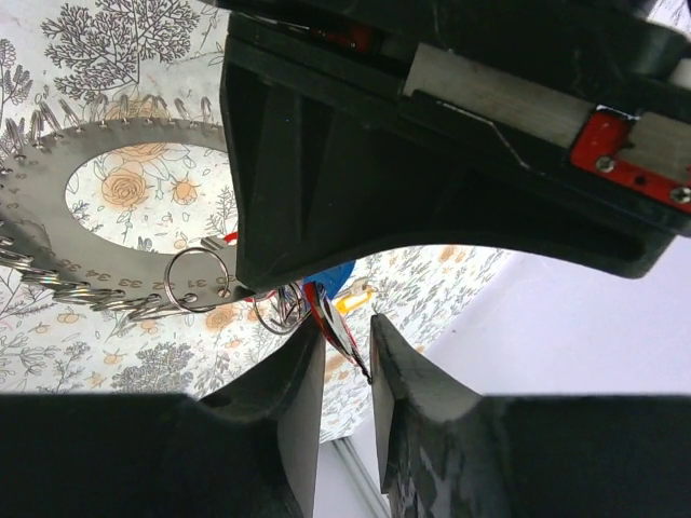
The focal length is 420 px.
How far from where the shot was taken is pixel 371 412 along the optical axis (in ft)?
2.809

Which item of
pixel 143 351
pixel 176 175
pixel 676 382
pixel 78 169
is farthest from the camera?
pixel 676 382

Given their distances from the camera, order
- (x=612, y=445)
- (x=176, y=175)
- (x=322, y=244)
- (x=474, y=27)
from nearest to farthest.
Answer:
(x=612, y=445)
(x=474, y=27)
(x=322, y=244)
(x=176, y=175)

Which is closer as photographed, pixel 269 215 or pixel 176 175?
pixel 269 215

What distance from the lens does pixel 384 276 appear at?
1.724 ft

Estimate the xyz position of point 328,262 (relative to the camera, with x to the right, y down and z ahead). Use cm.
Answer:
(-0.6, 0.0, 12.1)

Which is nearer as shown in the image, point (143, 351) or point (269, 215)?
point (269, 215)

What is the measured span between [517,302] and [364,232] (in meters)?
0.665

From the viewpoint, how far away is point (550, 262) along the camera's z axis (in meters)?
0.680

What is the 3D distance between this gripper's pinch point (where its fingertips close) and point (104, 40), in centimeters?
19.6

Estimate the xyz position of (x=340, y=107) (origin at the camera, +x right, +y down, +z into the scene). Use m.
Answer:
(-0.002, -0.032, 0.086)

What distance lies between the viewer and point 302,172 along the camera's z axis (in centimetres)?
11.0

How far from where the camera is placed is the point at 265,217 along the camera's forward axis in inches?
5.10

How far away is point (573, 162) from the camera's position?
0.061 m

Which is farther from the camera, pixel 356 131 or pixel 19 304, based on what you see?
pixel 19 304

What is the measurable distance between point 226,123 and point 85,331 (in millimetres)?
304

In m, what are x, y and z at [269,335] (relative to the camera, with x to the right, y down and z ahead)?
(-0.090, 0.080, 0.477)

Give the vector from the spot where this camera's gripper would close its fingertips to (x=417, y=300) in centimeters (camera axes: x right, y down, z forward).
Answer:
(9.9, 3.5, 46.7)

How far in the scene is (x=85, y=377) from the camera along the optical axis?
0.369 m

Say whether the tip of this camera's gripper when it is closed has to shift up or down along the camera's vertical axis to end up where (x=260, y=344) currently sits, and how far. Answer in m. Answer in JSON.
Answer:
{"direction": "down", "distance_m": 0.073}

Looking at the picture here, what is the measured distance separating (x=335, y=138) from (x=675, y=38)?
6.8 centimetres

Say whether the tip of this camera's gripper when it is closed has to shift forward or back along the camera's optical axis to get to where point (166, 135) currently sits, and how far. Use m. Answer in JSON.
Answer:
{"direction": "forward", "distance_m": 0.117}

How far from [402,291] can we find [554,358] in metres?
0.287

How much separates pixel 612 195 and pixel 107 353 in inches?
15.80

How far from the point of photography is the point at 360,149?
101 mm

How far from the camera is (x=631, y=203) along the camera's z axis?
2.40 inches

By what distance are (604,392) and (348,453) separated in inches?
20.64
